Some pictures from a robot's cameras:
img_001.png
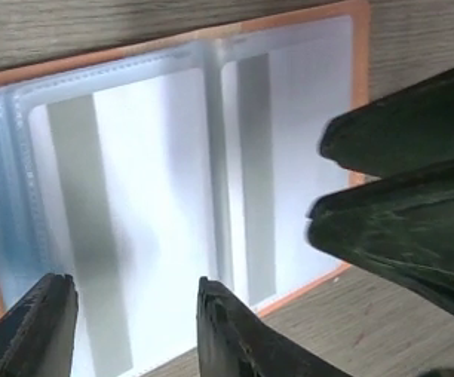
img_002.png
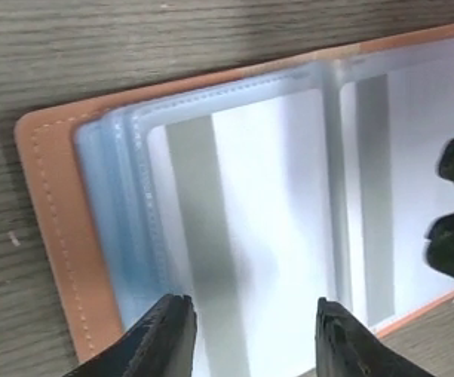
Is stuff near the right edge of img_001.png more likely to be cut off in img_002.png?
Yes.

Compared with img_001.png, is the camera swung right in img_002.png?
No.

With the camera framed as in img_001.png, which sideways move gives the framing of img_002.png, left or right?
Left.

